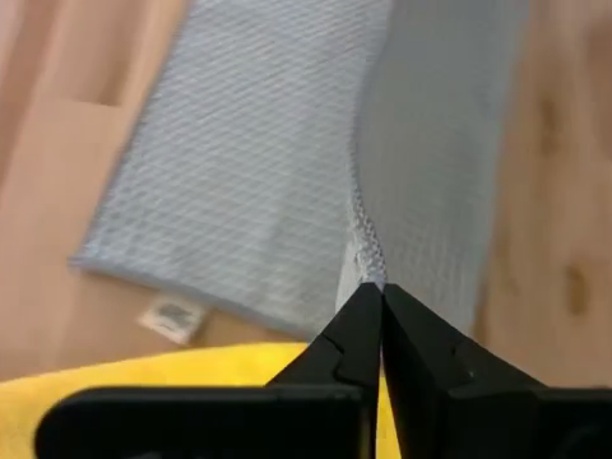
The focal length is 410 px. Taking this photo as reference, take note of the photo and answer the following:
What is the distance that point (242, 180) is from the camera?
0.222 metres

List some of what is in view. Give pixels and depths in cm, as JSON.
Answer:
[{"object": "small tag", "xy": [172, 314], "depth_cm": 20.2}]

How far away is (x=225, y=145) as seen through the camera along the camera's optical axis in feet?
0.738

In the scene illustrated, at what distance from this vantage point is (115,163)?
0.215 meters

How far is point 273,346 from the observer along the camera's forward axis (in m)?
0.193

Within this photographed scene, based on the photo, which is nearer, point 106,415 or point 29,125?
point 106,415

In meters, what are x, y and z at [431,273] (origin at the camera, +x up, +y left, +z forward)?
(-0.024, -0.070, 0.224)

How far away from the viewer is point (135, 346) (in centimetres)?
19.7

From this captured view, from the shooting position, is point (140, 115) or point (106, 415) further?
point (140, 115)

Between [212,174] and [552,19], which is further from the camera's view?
[552,19]

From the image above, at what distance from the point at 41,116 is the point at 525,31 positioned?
30.1 cm

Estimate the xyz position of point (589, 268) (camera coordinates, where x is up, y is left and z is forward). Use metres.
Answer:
(-0.024, -0.176, 0.238)

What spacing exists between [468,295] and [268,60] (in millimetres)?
176

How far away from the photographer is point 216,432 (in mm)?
36

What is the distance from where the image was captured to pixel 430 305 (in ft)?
0.720

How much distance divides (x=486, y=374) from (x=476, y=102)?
0.775 feet

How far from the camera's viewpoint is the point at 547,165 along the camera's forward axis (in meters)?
0.251

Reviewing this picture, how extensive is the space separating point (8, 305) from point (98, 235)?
0.152 ft
